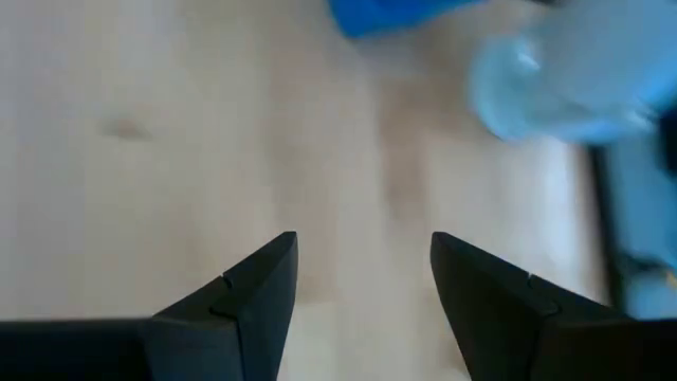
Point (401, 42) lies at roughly 30 cm from the camera.
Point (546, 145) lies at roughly 37 cm from the camera.
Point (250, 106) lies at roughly 24 cm from the camera.
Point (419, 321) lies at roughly 28 cm from the camera.
